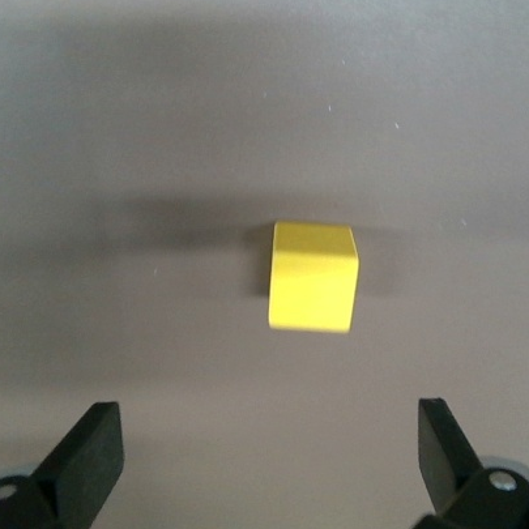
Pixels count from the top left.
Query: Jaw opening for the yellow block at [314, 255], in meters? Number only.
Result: 0.051
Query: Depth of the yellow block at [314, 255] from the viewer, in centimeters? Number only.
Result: 29.6
